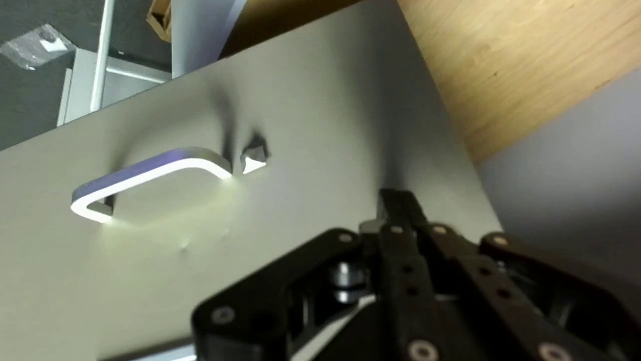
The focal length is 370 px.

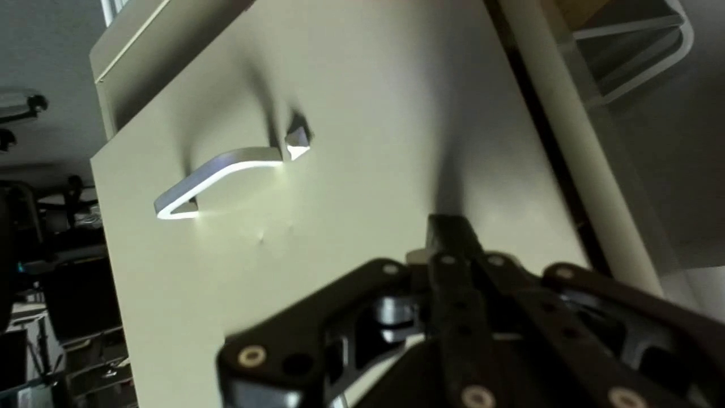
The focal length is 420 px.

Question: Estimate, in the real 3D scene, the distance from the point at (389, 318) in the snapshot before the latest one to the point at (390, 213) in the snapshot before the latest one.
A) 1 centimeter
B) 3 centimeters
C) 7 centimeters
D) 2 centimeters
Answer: C

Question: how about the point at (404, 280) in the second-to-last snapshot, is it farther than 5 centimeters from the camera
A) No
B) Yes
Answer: B

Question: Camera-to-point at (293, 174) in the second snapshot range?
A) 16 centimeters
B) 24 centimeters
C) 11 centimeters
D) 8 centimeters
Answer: B

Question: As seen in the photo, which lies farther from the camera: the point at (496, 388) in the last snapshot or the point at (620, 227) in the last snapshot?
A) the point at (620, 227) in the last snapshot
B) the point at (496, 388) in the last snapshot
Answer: A

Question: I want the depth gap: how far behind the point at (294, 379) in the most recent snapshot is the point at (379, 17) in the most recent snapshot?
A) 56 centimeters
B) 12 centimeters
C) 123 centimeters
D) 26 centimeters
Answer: B

